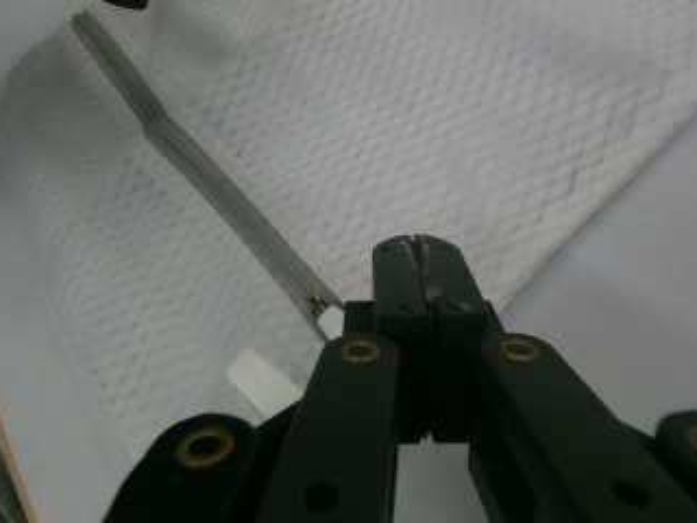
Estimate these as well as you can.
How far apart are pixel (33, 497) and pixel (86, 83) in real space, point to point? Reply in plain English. Just about 19.8 cm.
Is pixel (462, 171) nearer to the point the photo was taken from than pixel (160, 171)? yep
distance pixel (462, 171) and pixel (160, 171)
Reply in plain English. Straight line: 13.1 cm.
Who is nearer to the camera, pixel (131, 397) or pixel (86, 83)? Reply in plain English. The nearer one is pixel (131, 397).
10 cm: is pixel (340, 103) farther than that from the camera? yep
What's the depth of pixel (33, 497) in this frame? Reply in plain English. I'd say 17.1 cm.
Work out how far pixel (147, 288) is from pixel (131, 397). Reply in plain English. Just about 4.1 cm.
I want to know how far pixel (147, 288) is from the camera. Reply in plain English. Estimated at 18.7 cm.
